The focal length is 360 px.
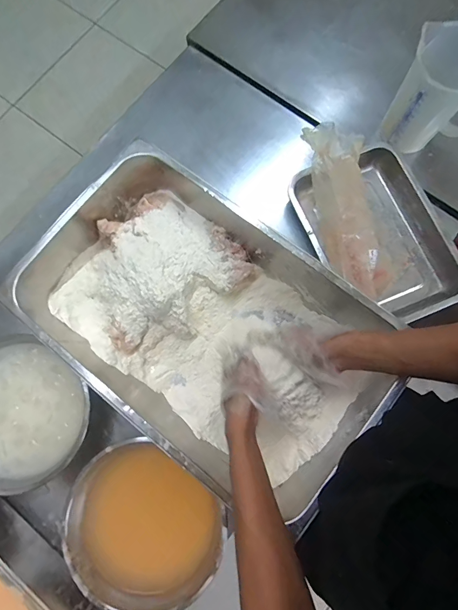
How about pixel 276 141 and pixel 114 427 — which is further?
pixel 276 141

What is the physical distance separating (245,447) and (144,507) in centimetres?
21.5

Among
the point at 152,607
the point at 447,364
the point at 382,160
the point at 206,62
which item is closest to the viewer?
the point at 447,364

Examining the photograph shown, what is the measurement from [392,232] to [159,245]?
416 millimetres

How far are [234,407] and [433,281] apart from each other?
0.429 metres

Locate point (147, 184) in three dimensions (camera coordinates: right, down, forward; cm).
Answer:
(-14.7, -21.7, 64.1)

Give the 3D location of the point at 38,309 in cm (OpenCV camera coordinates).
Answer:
(-29.4, 0.7, 54.8)

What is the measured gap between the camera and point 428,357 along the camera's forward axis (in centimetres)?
41.8

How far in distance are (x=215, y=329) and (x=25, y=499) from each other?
42.3 centimetres

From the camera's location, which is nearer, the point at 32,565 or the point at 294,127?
the point at 32,565

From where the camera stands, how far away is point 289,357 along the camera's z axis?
1.646 ft

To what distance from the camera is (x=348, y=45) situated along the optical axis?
30.25 inches

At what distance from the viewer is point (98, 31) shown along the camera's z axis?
5.957 feet

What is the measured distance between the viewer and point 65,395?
22.27 inches

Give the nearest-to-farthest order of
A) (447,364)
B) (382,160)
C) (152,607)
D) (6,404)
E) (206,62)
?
(447,364) → (152,607) → (6,404) → (382,160) → (206,62)

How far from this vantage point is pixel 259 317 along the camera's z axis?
2.098 ft

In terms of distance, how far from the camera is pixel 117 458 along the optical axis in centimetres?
53.2

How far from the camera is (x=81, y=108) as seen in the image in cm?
171.1

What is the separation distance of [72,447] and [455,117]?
2.645ft

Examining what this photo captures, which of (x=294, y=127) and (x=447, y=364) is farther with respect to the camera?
(x=294, y=127)

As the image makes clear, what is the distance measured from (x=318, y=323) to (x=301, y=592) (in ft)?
1.253

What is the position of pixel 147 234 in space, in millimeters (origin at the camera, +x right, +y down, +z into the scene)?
(-134, -117, 588)

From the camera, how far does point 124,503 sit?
523 millimetres
